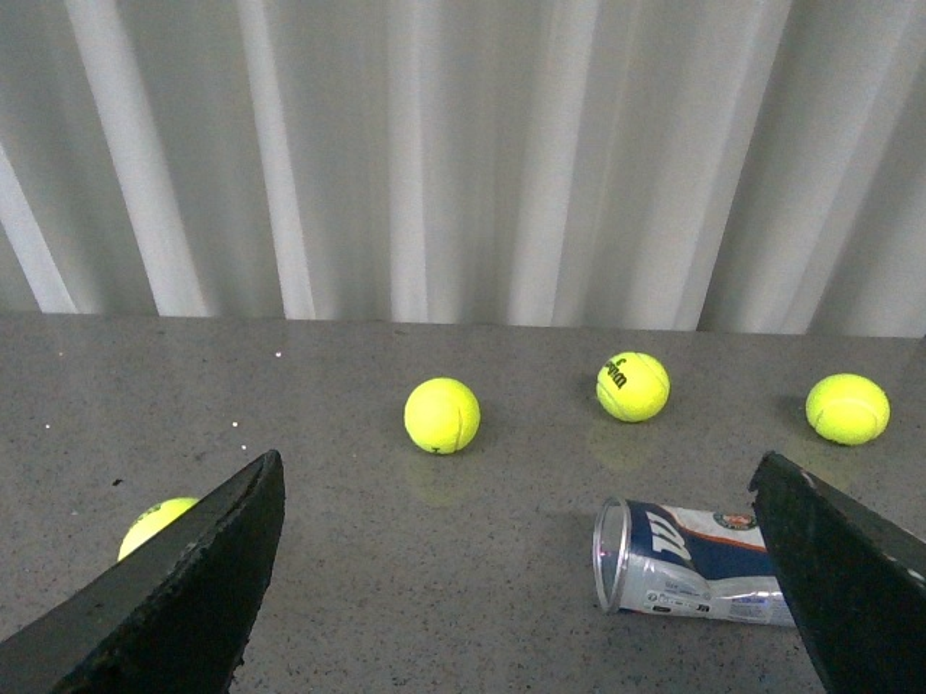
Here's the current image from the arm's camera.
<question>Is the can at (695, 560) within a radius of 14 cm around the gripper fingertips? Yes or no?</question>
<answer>no</answer>
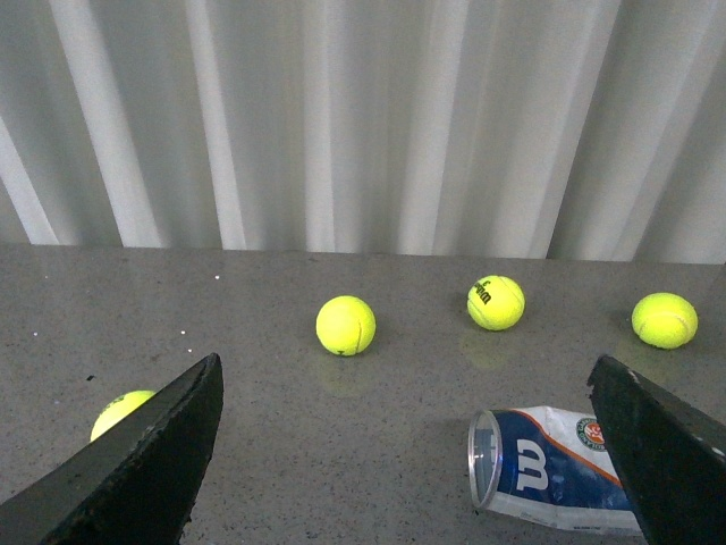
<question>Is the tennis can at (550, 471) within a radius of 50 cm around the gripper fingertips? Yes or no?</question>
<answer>yes</answer>
